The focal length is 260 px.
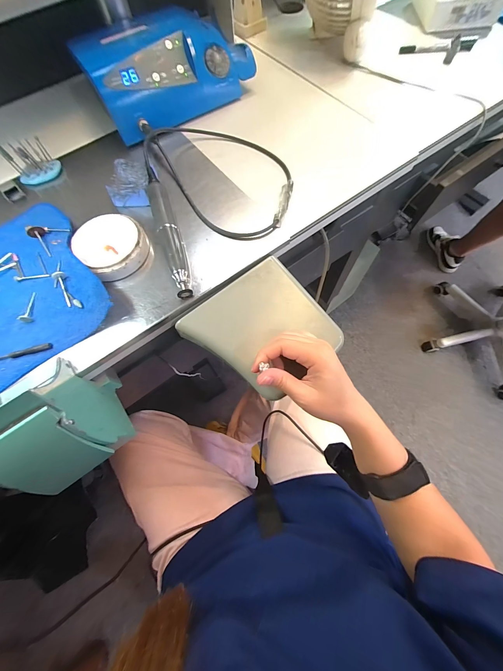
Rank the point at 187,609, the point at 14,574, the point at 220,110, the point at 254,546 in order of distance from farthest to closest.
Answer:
the point at 14,574
the point at 220,110
the point at 254,546
the point at 187,609

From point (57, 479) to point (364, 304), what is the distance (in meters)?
1.263

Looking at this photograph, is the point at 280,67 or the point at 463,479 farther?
the point at 463,479

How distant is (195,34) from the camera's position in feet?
1.311

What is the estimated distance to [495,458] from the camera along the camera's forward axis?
3.341ft

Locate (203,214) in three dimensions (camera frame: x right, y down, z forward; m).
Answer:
(-0.066, -0.168, 0.353)

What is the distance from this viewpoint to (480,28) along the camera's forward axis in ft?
1.666

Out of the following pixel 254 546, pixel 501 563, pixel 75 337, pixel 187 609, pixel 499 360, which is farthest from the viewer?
pixel 499 360

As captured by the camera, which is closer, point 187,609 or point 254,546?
point 187,609

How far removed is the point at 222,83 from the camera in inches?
16.90

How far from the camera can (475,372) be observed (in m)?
1.124

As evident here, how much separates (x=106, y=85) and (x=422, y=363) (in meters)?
1.334

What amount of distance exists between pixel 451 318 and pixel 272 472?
125.1cm

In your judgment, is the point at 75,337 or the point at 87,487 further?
the point at 87,487

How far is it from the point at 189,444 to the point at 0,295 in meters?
0.459

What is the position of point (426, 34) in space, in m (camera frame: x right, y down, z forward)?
(0.355, -0.612, 0.518)

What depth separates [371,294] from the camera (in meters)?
1.231

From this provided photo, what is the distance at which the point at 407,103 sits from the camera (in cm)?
44.4

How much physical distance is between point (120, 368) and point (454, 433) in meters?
1.302

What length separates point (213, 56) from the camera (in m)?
0.412

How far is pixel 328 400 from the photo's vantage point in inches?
9.35

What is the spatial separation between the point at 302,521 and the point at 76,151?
704mm

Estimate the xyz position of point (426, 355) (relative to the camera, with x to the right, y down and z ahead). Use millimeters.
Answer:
(786, 88, 1146)
